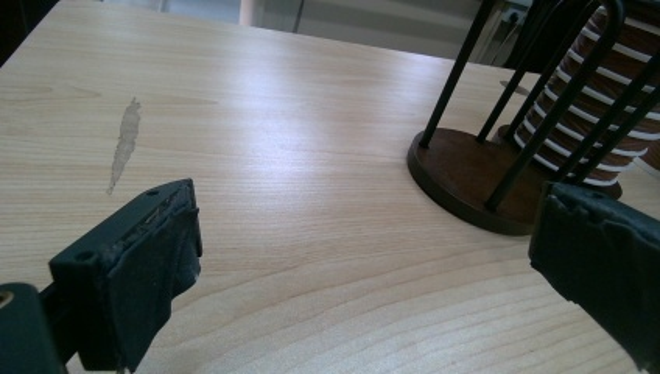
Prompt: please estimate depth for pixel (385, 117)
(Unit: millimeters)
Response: 292 millimeters

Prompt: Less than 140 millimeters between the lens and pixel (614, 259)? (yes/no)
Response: yes

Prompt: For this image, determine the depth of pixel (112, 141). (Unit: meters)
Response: 0.183 meters

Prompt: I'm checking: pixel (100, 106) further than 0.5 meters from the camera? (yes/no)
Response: no

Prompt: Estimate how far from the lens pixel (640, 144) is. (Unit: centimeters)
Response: 23.0 centimeters

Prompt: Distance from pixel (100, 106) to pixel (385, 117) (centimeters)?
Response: 20.7 centimeters

